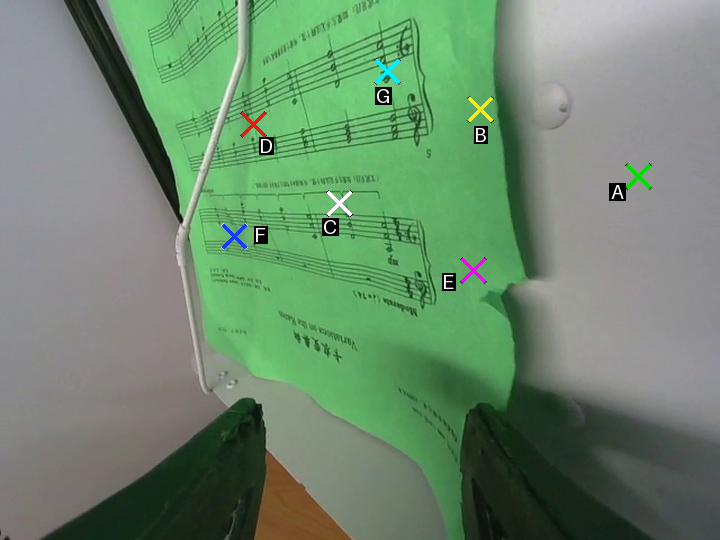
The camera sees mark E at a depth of 9.8 centimeters.
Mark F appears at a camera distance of 20.4 centimeters.
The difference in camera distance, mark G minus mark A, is 3.0 centimeters.
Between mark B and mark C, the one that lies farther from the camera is mark C.
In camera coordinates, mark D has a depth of 15.4 centimeters.
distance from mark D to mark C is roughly 5.0 centimeters
